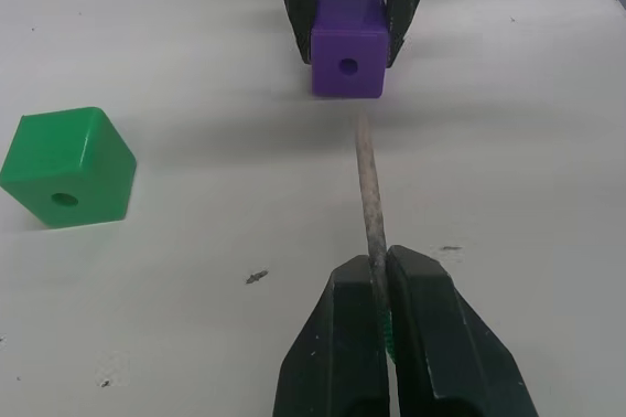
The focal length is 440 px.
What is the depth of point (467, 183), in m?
0.152
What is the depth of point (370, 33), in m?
0.158
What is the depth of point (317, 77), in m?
0.171
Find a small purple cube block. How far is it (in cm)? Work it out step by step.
Position in the image: (349, 29)
Edge pixels: (311, 44), (388, 44)
Apparent span = 388 - 311 = 77 px
True span ≈ 2.9 cm
Distance from the camera = focal length * true span / apparent span = 440 * 2.9 / 77 = 16.6 cm
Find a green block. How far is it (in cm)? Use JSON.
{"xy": [68, 167], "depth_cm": 13.4}
